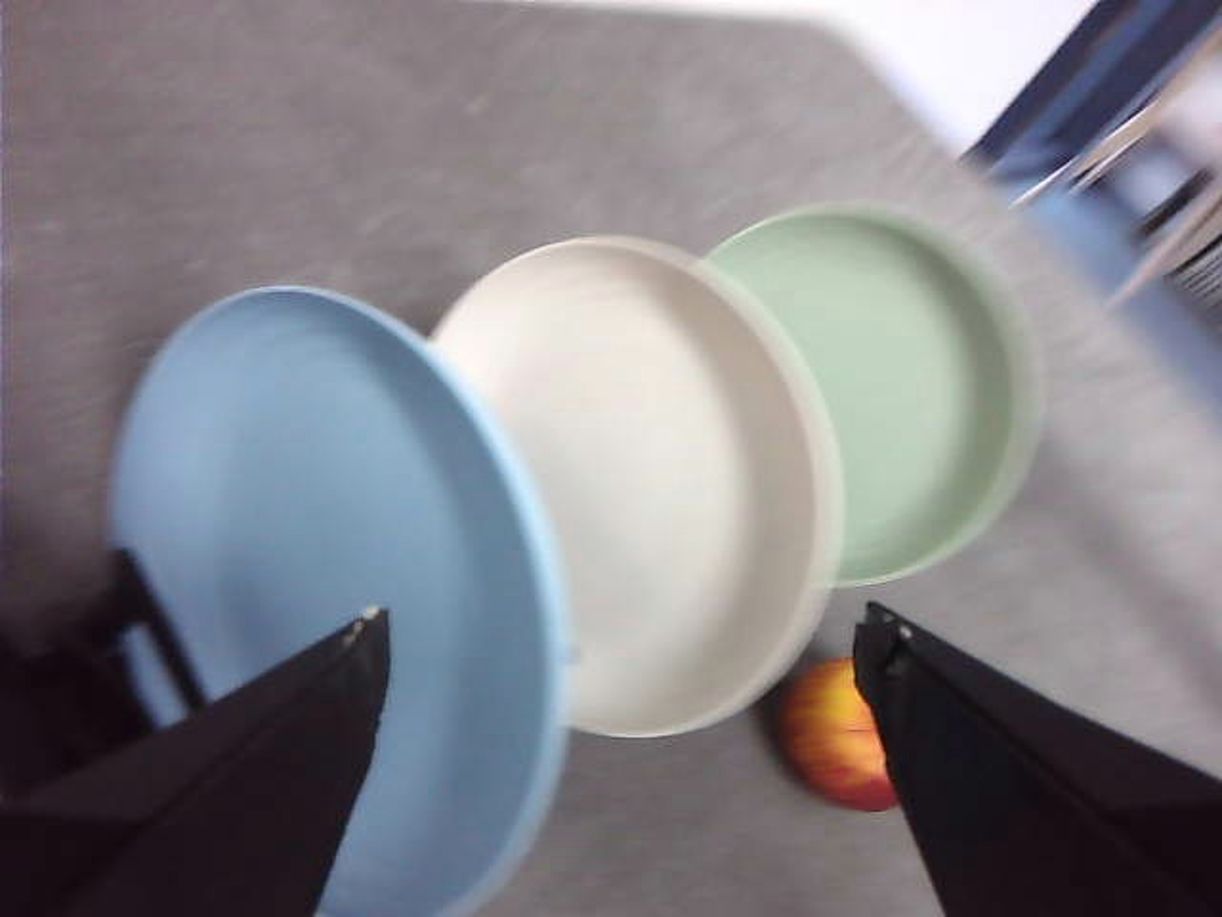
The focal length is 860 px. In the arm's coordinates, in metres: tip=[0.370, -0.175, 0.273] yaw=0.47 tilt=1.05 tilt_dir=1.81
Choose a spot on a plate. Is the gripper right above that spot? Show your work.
Plate: at (312, 476)
Where the gripper would land: (421, 869)
Offset right in the picture ≈ -0.056 m
Offset up in the picture ≈ 0.116 m
Picture right, in the arm's axes = (cos(yaw), sin(yaw)) = (cos(0.47), sin(0.47)) = (0.892, 0.453)
Picture up, in the arm's axes = (-sin(yaw), cos(yaw)) = (-0.453, 0.892)
Move = offset right × picture right + offset up × picture up = -0.056 × (0.892, 0.453) + 0.116 × (-0.453, 0.892) = (-0.103, 0.078) m
New position = tip + move = (0.370, -0.175) + (-0.103, 0.078) = (0.267, -0.097) m
Distance to move = √((-0.103)² + 0.078²) = 0.129 m
Lined up (within 0.02 m)? 0.129 ≥ 0.02, so no
